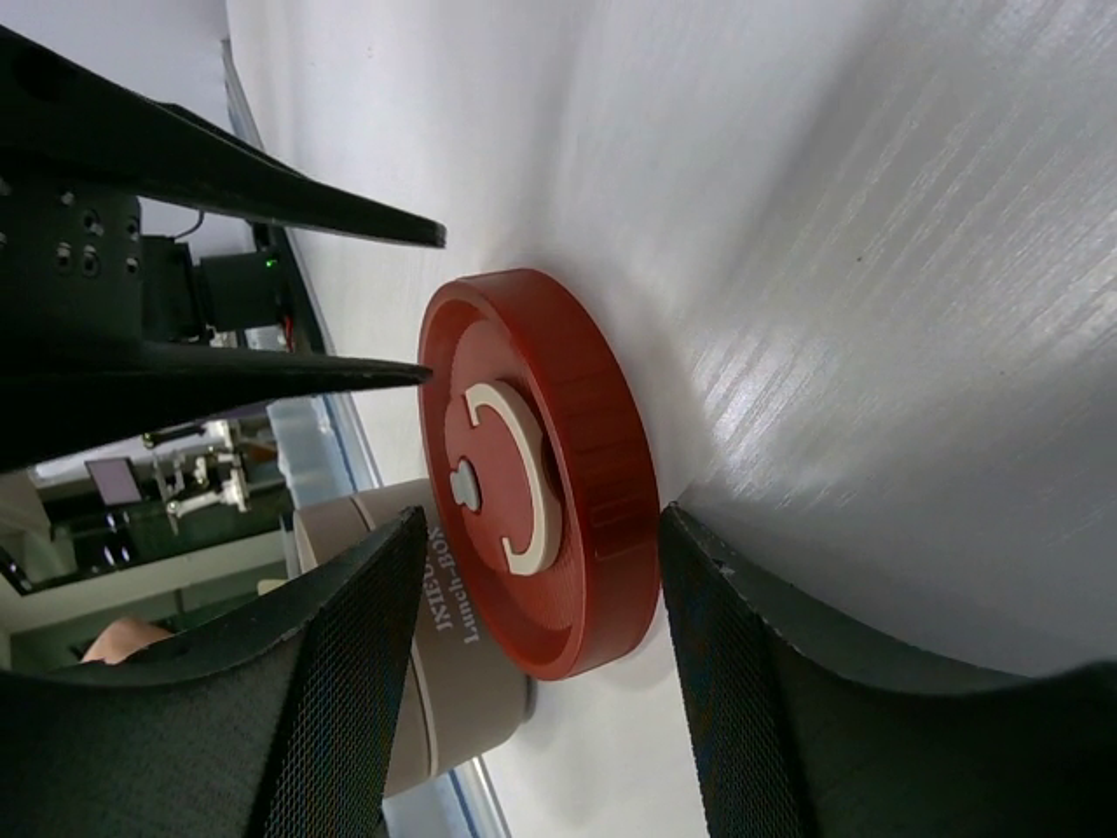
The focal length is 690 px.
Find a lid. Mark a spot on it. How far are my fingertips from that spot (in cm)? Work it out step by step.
Where the fingertips would meet: pixel (541, 518), depth ≈ 14.9 cm
Lid: pixel (587, 568), depth ≈ 14.6 cm
Ahead = object depth - fingertip depth = 14.6 - 14.9 = -0.3 cm
Right of the fingertips ≈ 1.0 cm
Down from the fingertips ≈ 1.0 cm
Total distance = √(ahead² + right² + down²) = √((-0.3)² + 1.0² + 1.0²) = 1.4 cm
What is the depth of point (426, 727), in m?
0.23
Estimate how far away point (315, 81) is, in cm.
36.0
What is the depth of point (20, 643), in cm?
407.5
